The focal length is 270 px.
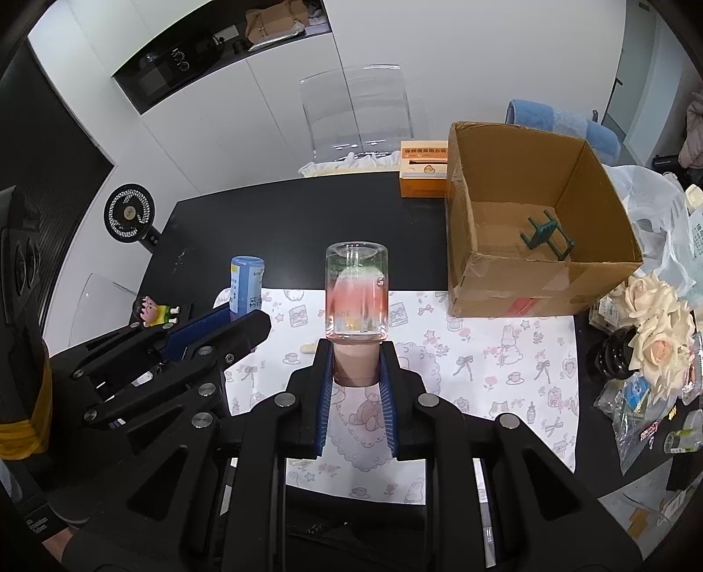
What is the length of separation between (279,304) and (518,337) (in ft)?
1.559

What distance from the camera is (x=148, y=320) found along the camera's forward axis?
21.23 inches

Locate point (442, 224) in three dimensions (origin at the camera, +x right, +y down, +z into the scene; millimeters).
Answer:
(196, -132, 540)

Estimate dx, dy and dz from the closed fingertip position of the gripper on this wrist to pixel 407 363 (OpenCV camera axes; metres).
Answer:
(0.099, 0.098, 0.326)

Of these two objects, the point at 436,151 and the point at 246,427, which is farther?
the point at 436,151

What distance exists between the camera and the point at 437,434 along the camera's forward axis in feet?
0.206

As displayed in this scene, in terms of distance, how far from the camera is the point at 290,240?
610 millimetres

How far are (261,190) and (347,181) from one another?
0.841 ft

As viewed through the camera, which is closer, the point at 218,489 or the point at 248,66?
the point at 218,489

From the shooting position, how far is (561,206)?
1.422ft

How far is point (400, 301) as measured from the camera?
503mm

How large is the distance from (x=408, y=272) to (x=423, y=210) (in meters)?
0.153

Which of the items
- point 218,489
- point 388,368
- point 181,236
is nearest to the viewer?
point 218,489

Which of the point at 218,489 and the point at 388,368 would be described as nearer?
the point at 218,489

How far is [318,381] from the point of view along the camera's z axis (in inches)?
3.53

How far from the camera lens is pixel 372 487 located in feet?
1.236

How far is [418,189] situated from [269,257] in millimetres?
368

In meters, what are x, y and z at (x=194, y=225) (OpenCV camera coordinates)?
(-0.484, -0.191, 0.730)

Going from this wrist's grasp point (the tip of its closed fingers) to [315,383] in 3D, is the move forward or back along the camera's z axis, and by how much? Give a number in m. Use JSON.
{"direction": "back", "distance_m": 0.040}

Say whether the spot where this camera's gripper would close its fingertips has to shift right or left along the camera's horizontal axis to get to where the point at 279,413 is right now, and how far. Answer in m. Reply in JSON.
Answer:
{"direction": "left", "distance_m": 0.022}

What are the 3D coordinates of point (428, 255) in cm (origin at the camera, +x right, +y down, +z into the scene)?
(15.6, -6.2, 52.3)

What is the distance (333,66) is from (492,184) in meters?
1.095

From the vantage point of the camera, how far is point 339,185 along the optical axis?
64.3cm

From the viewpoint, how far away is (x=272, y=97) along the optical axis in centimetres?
118.5

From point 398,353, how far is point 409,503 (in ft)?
0.925

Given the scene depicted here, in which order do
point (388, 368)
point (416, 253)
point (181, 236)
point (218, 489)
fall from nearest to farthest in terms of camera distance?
point (218, 489), point (388, 368), point (416, 253), point (181, 236)

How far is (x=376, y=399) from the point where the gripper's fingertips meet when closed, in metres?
0.353
